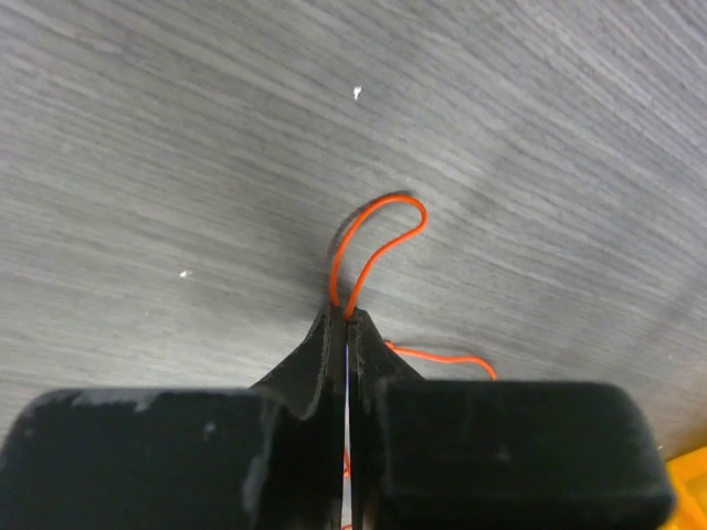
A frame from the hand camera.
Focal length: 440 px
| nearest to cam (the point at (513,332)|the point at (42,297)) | point at (42,297) |
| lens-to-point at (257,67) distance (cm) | 10.7 |
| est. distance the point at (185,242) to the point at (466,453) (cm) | 11.2 |
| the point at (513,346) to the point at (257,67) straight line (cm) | 14.8 |
